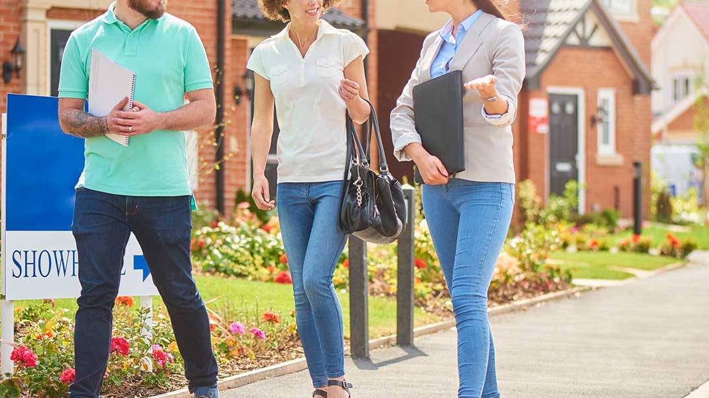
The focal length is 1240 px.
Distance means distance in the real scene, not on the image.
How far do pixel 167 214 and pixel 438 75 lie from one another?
1336 millimetres

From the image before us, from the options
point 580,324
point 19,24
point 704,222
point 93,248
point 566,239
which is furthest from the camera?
point 704,222

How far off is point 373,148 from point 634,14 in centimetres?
1215

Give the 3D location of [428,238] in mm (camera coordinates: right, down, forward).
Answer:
(722, 390, 12190)

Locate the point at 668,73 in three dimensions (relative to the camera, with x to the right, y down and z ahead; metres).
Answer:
(15.99, -6.37, 62.93)

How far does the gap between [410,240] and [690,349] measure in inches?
89.3

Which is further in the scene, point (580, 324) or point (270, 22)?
point (270, 22)

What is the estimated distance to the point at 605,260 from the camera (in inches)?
681

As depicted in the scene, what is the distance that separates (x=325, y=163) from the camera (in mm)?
5609

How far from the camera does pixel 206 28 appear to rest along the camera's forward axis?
16.4 meters

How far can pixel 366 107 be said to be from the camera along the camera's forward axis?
5.63 meters

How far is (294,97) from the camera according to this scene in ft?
18.6

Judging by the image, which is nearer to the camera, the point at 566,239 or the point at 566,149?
the point at 566,239

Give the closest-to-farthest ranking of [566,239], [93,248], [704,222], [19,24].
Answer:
[93,248] < [19,24] < [566,239] < [704,222]

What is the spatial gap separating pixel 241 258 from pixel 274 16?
6318mm

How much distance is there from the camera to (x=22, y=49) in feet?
49.6

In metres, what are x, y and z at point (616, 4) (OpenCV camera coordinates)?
(6.24, -4.63, 29.47)

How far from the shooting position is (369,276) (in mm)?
11930

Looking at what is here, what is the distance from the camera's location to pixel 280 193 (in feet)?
18.7

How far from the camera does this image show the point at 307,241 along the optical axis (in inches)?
226

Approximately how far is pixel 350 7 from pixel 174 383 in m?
13.0

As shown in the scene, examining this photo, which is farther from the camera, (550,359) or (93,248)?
(550,359)

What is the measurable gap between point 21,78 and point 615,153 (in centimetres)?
1586
